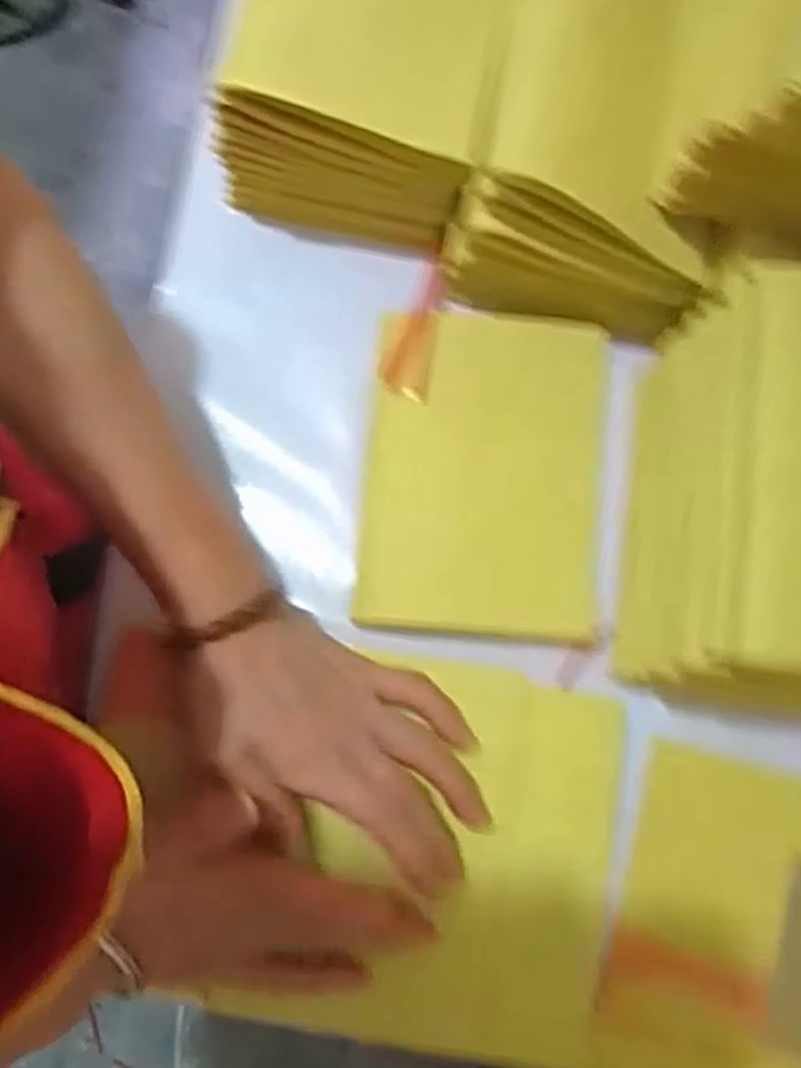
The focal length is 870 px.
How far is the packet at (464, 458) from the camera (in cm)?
42.2
